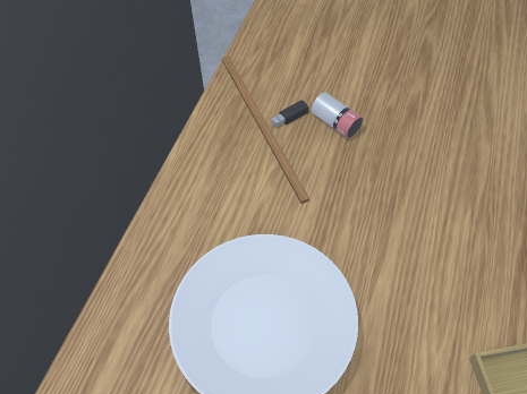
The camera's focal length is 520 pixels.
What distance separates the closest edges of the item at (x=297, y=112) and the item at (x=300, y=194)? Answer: About 5 mm
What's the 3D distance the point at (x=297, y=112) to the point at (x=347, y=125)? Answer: About 58 mm
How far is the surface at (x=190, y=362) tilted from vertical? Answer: About 59°
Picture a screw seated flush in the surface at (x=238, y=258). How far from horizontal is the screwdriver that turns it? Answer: About 61°
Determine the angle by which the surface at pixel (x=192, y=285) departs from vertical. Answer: About 59°
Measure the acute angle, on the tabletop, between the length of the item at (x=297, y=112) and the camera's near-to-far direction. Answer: About 56°
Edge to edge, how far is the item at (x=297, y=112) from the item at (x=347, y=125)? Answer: About 5 mm
